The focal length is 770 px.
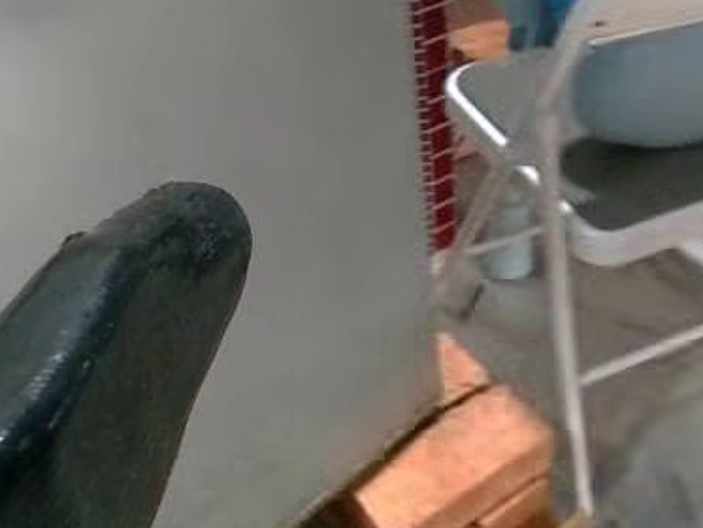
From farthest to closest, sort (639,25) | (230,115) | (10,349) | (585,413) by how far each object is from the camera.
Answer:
(585,413) → (639,25) → (230,115) → (10,349)

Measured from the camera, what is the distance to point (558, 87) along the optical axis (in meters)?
0.665

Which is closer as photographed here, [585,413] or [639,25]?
[639,25]

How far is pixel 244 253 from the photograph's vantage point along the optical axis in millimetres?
104

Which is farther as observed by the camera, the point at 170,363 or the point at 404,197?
the point at 404,197

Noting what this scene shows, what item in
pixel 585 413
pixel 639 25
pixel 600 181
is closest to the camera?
pixel 639 25

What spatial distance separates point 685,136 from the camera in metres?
0.785

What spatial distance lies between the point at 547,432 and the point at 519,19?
50.0cm

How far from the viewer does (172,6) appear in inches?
16.51

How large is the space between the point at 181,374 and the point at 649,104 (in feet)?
2.420

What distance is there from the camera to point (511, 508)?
79.9 centimetres

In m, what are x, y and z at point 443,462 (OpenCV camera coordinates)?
(0.092, 0.193, 0.769)

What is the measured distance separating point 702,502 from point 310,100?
2.285 ft

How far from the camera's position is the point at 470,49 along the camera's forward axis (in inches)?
43.71

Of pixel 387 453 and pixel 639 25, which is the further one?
pixel 387 453

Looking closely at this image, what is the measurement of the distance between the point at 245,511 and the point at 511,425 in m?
0.286

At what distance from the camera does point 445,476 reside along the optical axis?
76.0 centimetres

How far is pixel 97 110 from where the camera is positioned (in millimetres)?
419

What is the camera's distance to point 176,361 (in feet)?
0.276

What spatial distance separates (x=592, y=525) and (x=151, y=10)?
75.1 centimetres

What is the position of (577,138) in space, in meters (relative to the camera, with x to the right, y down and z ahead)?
(0.242, -0.134, 0.791)

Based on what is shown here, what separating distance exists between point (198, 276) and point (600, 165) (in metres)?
0.759

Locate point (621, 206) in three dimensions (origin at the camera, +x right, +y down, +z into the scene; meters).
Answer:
(0.269, -0.057, 0.743)
